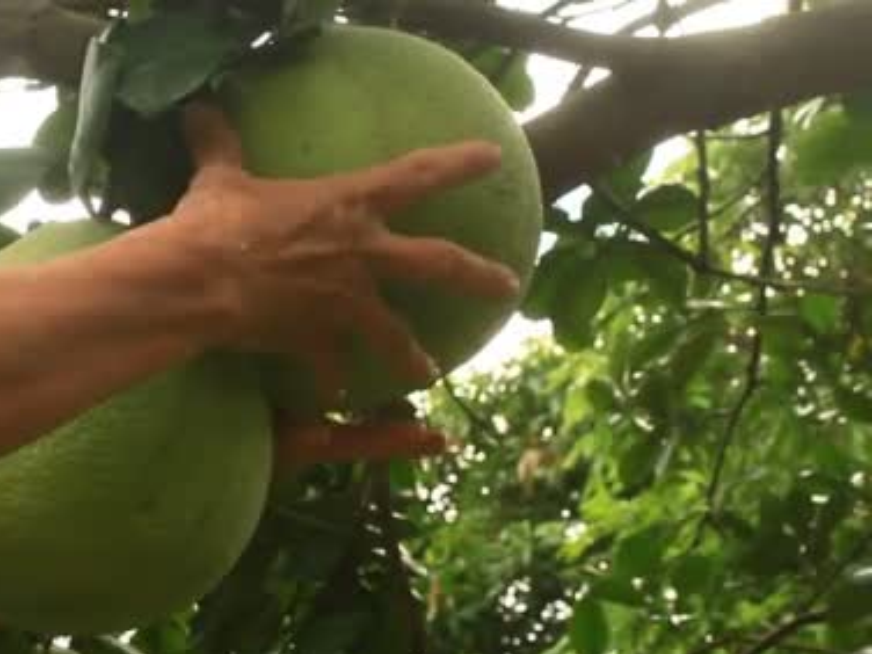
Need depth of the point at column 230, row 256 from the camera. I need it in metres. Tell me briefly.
Depth: 1.50 m.
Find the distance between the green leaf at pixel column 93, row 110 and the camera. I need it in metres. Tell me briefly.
Around 1.56 m.
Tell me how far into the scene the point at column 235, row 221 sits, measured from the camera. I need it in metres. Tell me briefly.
About 1.51 m.
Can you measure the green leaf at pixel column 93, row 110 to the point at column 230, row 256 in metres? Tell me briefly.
Roughly 0.12 m in a straight line.
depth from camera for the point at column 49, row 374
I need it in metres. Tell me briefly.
Approximately 1.49 m.
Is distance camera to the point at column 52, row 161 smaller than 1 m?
No
